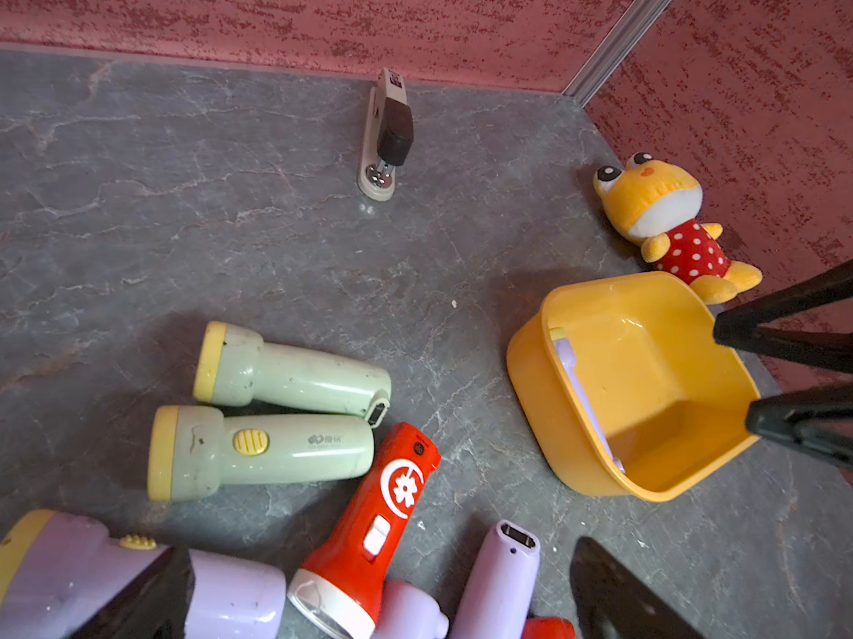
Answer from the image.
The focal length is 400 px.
Please check if the fingers are aligned to the grey-black stapler located at (387, 135) within 0.039 m. Reply YES or NO.
NO
If we only count the gripper's forward direction, how far is the grey-black stapler located at (387, 135) from the fingertips? In m, please. Leave out the unit.
0.314
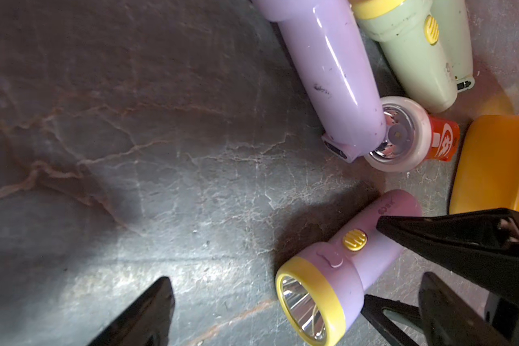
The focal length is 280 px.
Please check if the fingers are aligned to the red torch located at (407, 136) within 0.03 m. Reply YES or NO.
NO
If we only count the gripper's forward direction, how far is the red torch located at (407, 136) from the fingertips? In m, please. Leave out the unit.
0.090
